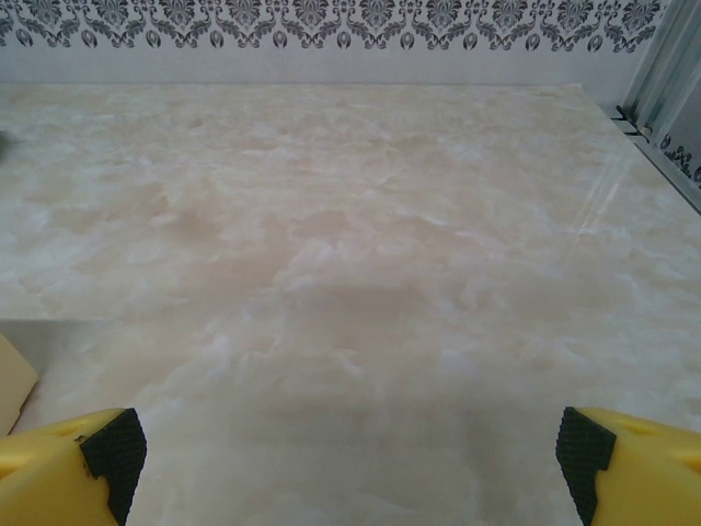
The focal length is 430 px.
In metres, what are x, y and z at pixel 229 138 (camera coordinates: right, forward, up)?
(-0.099, 0.352, 0.106)

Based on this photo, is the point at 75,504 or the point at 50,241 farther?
the point at 50,241

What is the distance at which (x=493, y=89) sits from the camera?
425mm

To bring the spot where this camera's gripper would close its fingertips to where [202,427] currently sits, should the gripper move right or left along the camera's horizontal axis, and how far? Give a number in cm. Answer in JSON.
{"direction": "left", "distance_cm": 6.4}

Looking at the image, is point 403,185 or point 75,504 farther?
point 403,185

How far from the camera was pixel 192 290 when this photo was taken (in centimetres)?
23.6

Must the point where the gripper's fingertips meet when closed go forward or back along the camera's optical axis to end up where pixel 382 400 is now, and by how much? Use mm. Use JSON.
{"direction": "forward", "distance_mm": 98}

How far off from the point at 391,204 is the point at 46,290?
21.1 centimetres

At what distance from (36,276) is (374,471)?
0.214 m

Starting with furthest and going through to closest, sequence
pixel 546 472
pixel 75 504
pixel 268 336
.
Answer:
pixel 268 336 > pixel 546 472 > pixel 75 504

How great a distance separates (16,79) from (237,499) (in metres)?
0.474

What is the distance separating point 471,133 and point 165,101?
280 mm

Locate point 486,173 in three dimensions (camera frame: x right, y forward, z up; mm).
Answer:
(101, 320, 70)

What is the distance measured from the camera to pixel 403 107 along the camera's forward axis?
0.394m

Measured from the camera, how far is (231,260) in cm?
25.3

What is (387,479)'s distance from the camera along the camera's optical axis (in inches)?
6.62

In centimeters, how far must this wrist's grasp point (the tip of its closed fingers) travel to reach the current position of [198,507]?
10.4

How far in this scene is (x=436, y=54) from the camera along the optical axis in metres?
0.412

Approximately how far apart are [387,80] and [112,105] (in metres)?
0.261

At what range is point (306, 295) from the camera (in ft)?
0.771

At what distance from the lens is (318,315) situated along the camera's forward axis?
225 millimetres

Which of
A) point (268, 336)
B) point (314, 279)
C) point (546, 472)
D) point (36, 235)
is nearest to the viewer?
point (546, 472)

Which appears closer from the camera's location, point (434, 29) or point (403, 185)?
point (403, 185)

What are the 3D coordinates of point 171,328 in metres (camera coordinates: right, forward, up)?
(-0.091, 0.219, -0.031)

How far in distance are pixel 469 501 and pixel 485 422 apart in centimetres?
3.4

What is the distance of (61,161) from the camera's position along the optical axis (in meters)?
0.325

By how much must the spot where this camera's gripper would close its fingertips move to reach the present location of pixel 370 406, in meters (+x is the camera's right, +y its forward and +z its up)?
(0.008, 0.097, -0.026)
